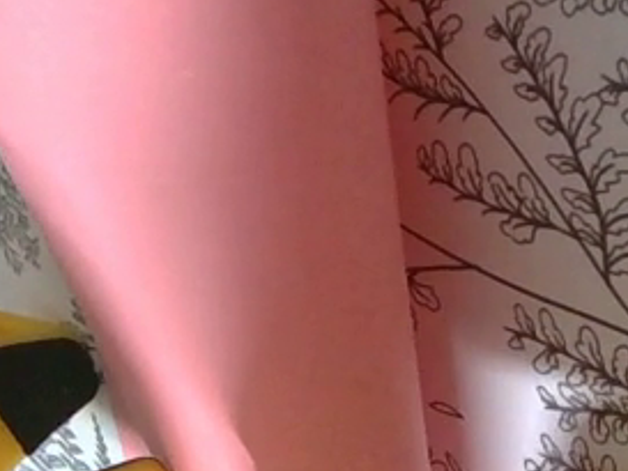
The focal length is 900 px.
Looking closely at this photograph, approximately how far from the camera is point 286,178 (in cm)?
8.5

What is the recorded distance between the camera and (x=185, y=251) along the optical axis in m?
0.093

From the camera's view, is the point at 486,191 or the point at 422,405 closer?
the point at 486,191

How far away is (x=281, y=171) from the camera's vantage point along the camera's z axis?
0.085 m

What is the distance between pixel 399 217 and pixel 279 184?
1.6 centimetres

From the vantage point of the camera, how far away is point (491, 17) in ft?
0.262

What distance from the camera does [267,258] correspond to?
0.089 meters

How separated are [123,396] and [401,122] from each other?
0.093 meters

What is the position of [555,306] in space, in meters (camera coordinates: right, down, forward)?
(0.024, 0.007, 0.088)

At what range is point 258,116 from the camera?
0.274ft

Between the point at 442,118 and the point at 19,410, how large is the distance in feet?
0.423

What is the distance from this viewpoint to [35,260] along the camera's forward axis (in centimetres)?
18.8

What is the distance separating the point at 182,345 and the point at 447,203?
1.27 inches

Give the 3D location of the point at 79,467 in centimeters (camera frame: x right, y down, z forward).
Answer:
(-5.4, 5.4, 21.8)

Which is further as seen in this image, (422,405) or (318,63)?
(422,405)

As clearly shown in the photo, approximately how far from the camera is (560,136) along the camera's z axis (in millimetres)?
79

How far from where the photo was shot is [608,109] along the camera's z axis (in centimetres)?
7.4

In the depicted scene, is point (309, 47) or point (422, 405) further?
point (422, 405)

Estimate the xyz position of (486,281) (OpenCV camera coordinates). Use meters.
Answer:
(0.018, 0.005, 0.093)
